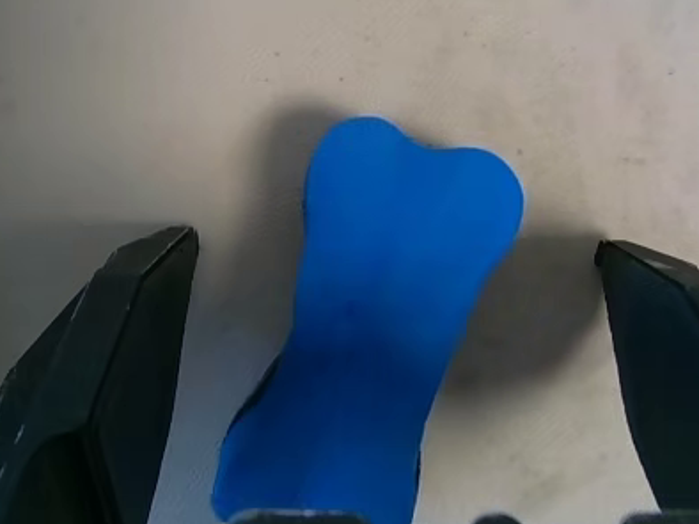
farther target (the point at [322, 297], the point at [227, 396]) ... point at [227, 396]
measured depth of the point at [447, 233] (millimeters) ... 113
camera depth of the point at [180, 414] (millimeters) ... 136
which nearer the point at [141, 450] vs the point at [488, 315] ... point at [141, 450]
the point at [644, 405] camera range (millimeters) ... 107
the point at [227, 396] ↔ the point at [322, 297] distance (millimeters) ... 34
Euclidean distance the point at [180, 414] to the point at [141, 450] (millimeters) ... 44
